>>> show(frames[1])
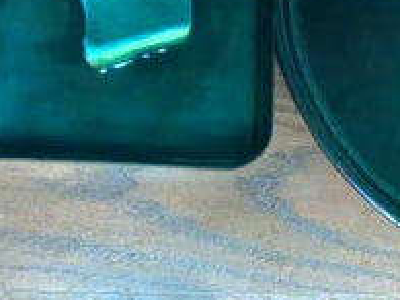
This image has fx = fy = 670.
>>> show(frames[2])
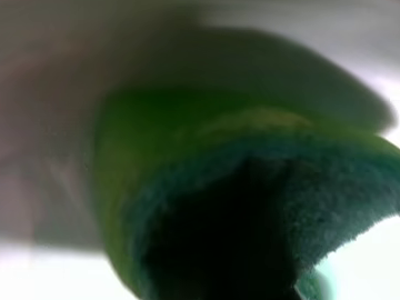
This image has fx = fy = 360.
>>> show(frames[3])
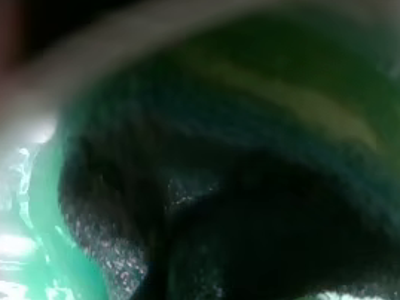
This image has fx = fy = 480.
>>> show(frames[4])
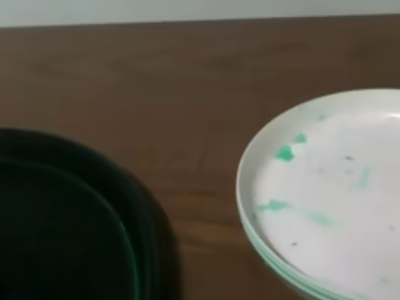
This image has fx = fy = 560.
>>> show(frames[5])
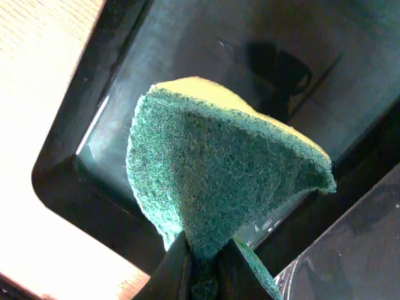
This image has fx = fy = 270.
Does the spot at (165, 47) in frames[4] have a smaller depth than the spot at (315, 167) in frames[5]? No.
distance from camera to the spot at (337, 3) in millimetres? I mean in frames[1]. 416
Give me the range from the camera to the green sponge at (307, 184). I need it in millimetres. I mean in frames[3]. 87
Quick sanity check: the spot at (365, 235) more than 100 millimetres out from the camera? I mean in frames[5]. Yes.
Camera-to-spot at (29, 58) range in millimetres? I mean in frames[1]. 417
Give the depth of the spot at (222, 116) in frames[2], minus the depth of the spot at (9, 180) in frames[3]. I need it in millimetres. -27
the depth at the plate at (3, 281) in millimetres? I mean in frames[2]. 96
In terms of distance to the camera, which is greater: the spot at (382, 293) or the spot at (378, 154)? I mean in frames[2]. spot at (382, 293)
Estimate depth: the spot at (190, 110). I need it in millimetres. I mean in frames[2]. 74
